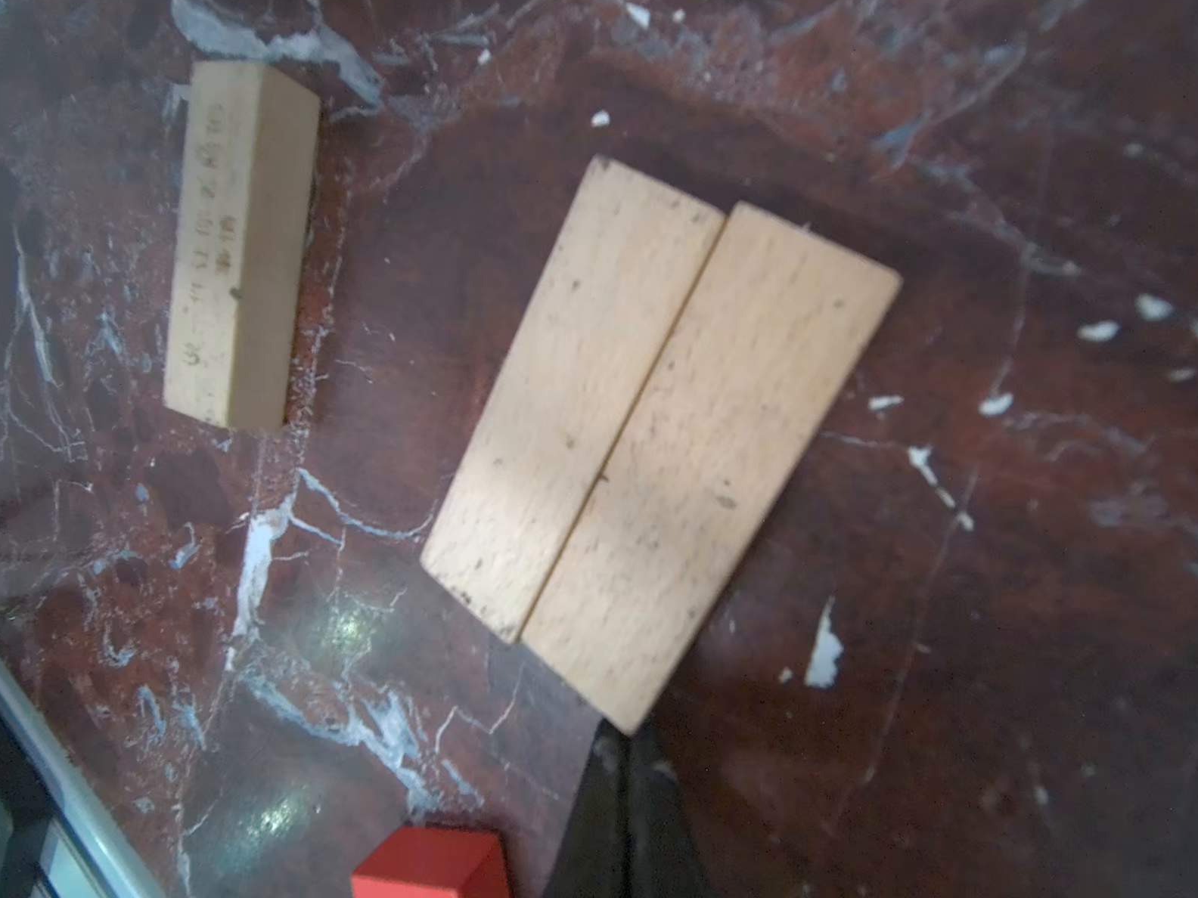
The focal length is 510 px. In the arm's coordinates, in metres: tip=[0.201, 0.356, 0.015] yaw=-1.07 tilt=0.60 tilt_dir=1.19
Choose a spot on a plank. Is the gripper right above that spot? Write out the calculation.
Plank: pixel (786, 307)
Where the gripper would land: (624, 725)
Error right in the image ~ 0.031 m
Error up in the image ~ 0.070 m
Image right, in the arm's axes = (cos(yaw), sin(yaw)) = (cos(-1.07), sin(-1.07)) = (0.480, -0.877)
Image up, in the arm's axes = (-sin(yaw), cos(yaw)) = (0.877, 0.480)
Move = error right * image right + error up * image up = 0.031 * (0.480, -0.877) + 0.070 * (0.877, 0.480) = (0.076, 0.006) m
Goal = tip + move = (0.201, 0.356) + (0.076, 0.006) = (0.277, 0.362) m
Distance to move = sqrt(0.076**2 + 0.006**2) = 0.076 m
Lined up (within 0.02 m)? 0.076 >= 0.02, so no
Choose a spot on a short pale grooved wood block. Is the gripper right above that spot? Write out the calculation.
Short pale grooved wood block: pixel (252, 115)
Where the gripper would land: (624, 725)
Error right in the image ~ -0.079 m
Error up in the image ~ 0.118 m
Image right, in the arm's axes = (cos(yaw), sin(yaw)) = (cos(-1.07), sin(-1.07)) = (0.480, -0.877)
Image up, in the arm's axes = (-sin(yaw), cos(yaw)) = (0.877, 0.480)
Move = error right * image right + error up * image up = -0.079 * (0.480, -0.877) + 0.118 * (0.877, 0.480) = (0.066, 0.126) m
Goal = tip + move = (0.201, 0.356) + (0.066, 0.126) = (0.267, 0.482) m
Distance to move = sqrt(0.066**2 + 0.126**2) = 0.142 m
Lined up (within 0.02 m)? 0.142 >= 0.02, so no
